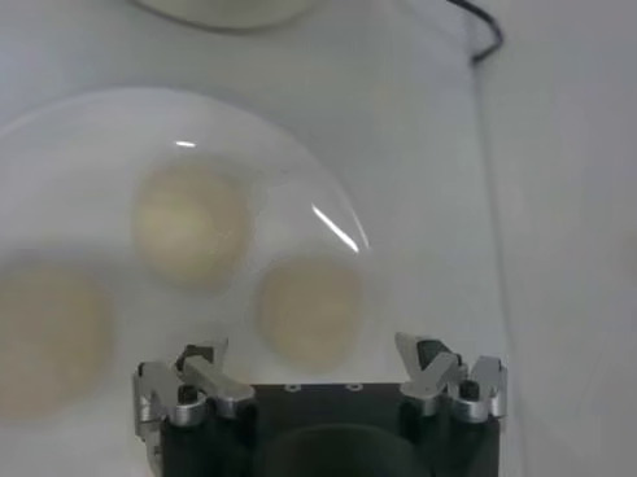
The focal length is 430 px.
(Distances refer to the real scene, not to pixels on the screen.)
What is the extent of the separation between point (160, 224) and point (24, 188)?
0.084 meters

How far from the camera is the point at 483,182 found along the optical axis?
0.479 meters

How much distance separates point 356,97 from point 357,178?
0.262 feet

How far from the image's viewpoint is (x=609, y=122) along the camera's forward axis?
0.396 meters

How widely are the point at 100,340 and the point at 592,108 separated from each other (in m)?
0.455

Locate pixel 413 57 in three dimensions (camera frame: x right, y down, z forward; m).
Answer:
(0.099, -0.191, 0.459)

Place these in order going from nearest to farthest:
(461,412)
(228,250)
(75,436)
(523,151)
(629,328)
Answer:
(461,412)
(75,436)
(228,250)
(629,328)
(523,151)

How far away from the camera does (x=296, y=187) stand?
34.2 cm

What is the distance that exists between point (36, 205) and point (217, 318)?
0.447 feet

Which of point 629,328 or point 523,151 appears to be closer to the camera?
point 629,328

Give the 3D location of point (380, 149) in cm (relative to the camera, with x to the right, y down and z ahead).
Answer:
(5.8, -8.4, 41.2)

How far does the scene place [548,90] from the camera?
44.4cm

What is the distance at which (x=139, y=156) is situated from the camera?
287 millimetres

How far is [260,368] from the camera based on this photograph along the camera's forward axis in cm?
30.9

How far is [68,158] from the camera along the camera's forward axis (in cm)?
26.3

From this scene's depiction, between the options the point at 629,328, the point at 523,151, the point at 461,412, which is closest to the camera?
the point at 461,412

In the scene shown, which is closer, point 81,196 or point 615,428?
point 81,196

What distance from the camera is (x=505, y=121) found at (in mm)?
479

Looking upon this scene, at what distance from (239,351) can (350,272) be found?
11.4 cm

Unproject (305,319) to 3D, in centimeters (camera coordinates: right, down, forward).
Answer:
(-1.1, 6.3, 33.4)

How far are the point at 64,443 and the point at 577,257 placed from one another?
0.440 metres

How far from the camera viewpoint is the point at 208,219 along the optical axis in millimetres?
308

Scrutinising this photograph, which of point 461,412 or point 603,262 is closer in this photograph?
point 461,412
